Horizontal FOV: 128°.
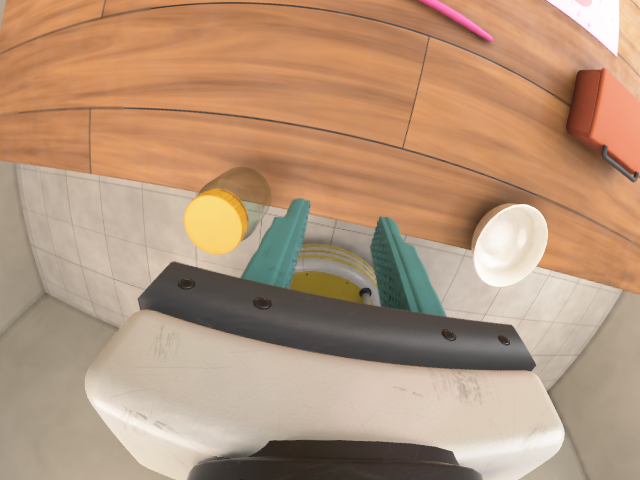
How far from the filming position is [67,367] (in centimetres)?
115.7

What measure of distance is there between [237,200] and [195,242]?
0.06 m

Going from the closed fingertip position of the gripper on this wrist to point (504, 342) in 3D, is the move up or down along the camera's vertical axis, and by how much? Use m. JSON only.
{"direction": "down", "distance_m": 0.040}

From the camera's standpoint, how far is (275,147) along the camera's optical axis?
317mm

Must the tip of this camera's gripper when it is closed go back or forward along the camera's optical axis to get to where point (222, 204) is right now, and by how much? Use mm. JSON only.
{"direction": "forward", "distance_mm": 58}

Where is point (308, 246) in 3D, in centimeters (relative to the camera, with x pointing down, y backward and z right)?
(2.5, -111.5, -4.5)

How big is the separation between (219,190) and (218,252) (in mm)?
60

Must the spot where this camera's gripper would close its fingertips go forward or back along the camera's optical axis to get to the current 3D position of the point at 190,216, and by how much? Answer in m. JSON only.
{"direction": "forward", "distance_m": 0.066}

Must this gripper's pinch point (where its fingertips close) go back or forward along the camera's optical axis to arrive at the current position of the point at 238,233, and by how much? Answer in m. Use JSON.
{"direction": "forward", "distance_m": 0.070}

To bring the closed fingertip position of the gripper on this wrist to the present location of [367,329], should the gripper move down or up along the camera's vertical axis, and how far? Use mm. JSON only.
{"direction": "down", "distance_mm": 32}

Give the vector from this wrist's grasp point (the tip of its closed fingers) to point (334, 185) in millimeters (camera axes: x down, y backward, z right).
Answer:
(-54, -148, 3)

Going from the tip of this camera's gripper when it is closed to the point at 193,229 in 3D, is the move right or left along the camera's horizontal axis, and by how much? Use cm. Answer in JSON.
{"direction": "left", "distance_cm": 13.5}

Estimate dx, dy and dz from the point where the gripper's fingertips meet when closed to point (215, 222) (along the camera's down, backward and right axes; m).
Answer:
(-0.006, -0.067, -0.110)

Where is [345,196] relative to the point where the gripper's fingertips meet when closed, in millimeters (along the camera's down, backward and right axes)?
(-42, -153, 17)

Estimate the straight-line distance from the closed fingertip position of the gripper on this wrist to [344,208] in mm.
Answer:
163

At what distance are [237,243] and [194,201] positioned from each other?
56 millimetres

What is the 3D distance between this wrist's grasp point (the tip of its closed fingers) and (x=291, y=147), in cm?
16.9

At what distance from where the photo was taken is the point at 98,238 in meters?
1.28

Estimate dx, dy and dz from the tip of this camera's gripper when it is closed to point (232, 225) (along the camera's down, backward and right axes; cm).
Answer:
(-0.3, -6.7, -9.3)

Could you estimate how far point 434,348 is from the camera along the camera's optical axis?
0.212 ft
